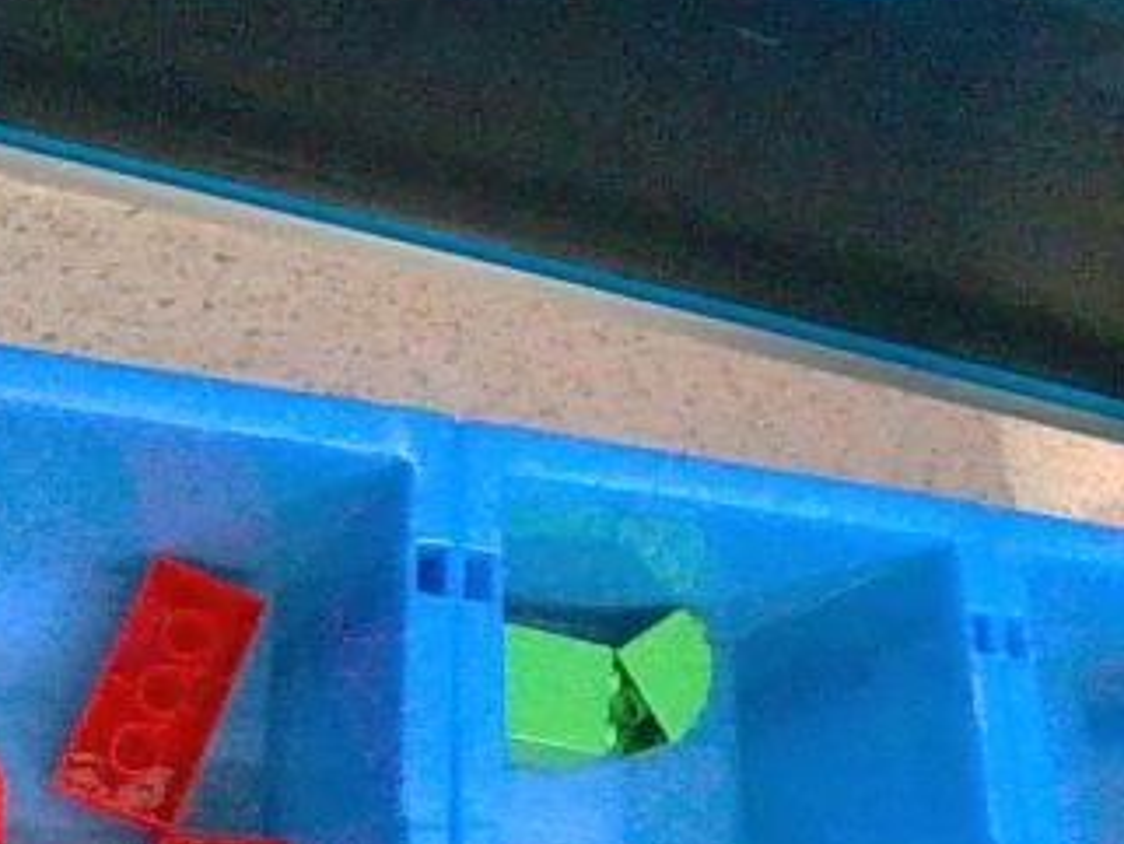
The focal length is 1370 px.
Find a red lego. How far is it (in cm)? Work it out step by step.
Pixel: (141, 733)
Edge pixels: (111, 812), (214, 577)
Span in the image = √((214 - 111)² + (812 - 577)²) = 257 px
Real span ≈ 6.4 cm
Depth = focal length × real span / span in the image = 1370 × 6.4 / 257 = 34.1 cm
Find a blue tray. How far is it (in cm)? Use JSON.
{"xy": [982, 723], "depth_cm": 34.7}
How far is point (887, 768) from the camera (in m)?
0.37
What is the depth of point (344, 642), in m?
0.32
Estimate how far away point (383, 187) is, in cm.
45.2
